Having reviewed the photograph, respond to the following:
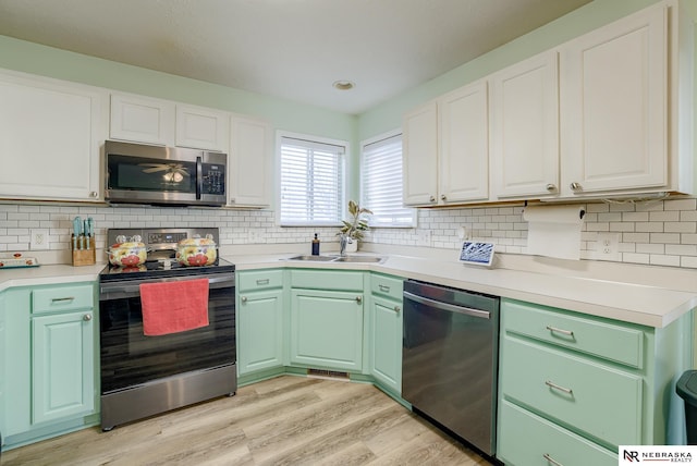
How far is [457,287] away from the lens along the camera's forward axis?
5.70 feet

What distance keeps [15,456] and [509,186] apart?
3.01 m

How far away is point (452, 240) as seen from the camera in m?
2.59

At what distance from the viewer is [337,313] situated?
2.44m

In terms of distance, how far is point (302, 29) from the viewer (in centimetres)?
207

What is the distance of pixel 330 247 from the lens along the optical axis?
3471mm

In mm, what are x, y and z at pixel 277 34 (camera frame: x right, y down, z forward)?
(-459, -1279, 2107)

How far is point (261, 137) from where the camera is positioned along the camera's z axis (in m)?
2.77

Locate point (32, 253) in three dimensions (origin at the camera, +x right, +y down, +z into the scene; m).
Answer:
(-2.10, 0.13, 2.17)

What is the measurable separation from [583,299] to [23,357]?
2.69 meters

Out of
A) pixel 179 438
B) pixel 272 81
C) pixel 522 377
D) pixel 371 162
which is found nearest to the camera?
pixel 522 377

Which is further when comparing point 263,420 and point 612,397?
point 263,420

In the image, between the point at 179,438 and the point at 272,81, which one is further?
the point at 272,81

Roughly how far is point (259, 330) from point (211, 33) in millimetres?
2037

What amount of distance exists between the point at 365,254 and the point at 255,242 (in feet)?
3.41

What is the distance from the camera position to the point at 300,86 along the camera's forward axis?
2889mm

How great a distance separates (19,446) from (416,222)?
292 cm

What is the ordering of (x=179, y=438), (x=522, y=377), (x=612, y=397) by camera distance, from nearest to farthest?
1. (x=612, y=397)
2. (x=522, y=377)
3. (x=179, y=438)

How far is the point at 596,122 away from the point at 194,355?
2574mm

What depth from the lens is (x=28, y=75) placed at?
1940mm

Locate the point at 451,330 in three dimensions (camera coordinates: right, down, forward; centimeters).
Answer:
(55, 52, 176)

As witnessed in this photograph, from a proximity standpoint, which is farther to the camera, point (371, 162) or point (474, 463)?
point (371, 162)

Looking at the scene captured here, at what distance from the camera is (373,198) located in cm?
342
